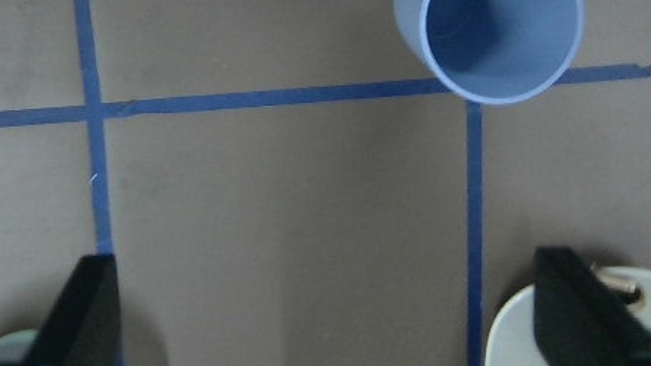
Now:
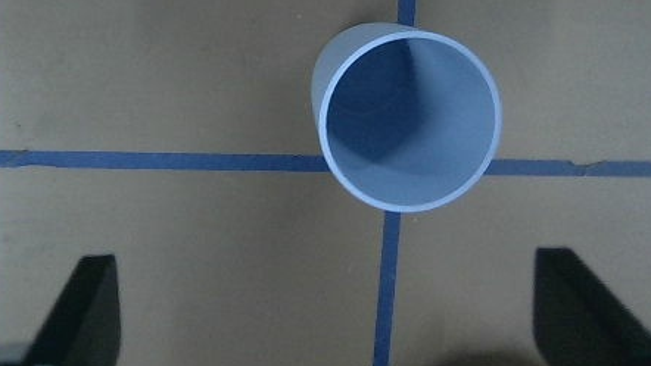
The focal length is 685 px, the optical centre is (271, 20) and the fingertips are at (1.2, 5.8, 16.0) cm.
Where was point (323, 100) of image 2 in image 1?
[420, 12]
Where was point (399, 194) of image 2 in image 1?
[498, 90]
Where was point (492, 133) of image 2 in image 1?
[576, 25]
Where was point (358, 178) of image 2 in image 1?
[459, 81]
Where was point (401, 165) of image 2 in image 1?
[489, 70]
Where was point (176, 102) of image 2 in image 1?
[267, 42]
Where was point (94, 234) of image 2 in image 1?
[202, 172]
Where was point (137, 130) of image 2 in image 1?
[234, 72]
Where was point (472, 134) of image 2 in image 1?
[555, 31]
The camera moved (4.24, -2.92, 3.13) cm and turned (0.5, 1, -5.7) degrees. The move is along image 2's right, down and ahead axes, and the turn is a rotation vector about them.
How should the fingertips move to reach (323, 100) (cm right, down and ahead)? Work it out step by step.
In image 1: (420, 12)
Lens distortion: small
With the camera's turn undone = (420, 12) rotated by (-0.5, -1, 5.7) degrees = (407, 32)
Disparity in x = 407 - 323 = 84 px
Pixels from centre = 407 - 271 = 136 px
Depth = (focal length * move right - pixels from centre * move ahead) / disparity = (685 * 4.24 - 136 * 3.13) / 84 = (2904.4 - 425.68) / 84 = 2478.72 / 84 = 29.5 cm
Right of the camera = (x - centre x) * depth / focal length = (323 - 271) * 29.5 / 685 = 2.2 cm
Down from the camera = (y - centre y) * depth / focal length = (100 - 20) * 29.5 / 685 = 3.4 cm
From the fingertips = (right, down, depth) - fingertips = (2.2, 3.4, 29.5) - (1.2, 5.8, 16.0) = (1.0, -2.4, 13.5) cm
If I closed now, would that point be between the fingertips? no
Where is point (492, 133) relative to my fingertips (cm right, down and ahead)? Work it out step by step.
In image 1: (576, 25)
Lens distortion: small
With the camera's turn undone = (576, 25) rotated by (-0.5, -1, 5.7) degrees = (560, 60)
Disparity in y = 60 - 133 = -73 px
Pixels from centre = 60 - 20 = 40 px
Depth = (focal length * move down - pixels from centre * move ahead) / disparity = (685 * (-2.92) - 40 * 3.13) / (-73) = (-2000.2 - 125.2) / (-73) = -2125.4 / (-73) = 29.1 cm
Right of the camera = (x - centre x) * depth / focal length = (492 - 271) * 29.1 / 685 = 9.4 cm
Down from the camera = (y - centre y) * depth / focal length = (133 - 20) * 29.1 / 685 = 4.8 cm
From the fingertips = (right, down, depth) - fingertips = (9.4, 4.8, 29.1) - (1.2, 5.8, 16.0) = (8.2, -1.0, 13.1) cm
If I closed now, would that point be between the fingertips? no
